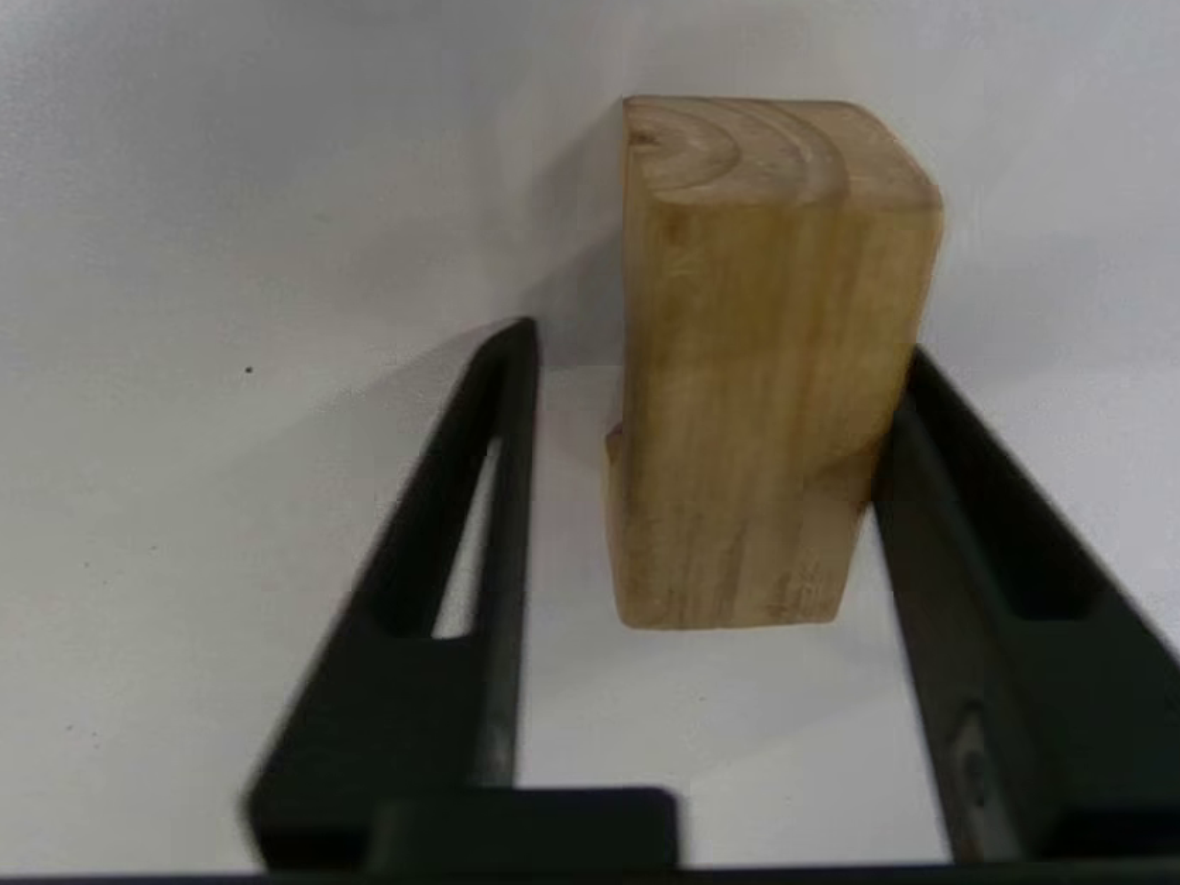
The span of the light wooden block at (782, 216) from edge to edge is 1.1 in.
Tip to tip, the light wooden block at (782, 216) measures about 2.4 in.
From the look of it, the light wooden block at (782, 216) is 3.1 in from the camera.
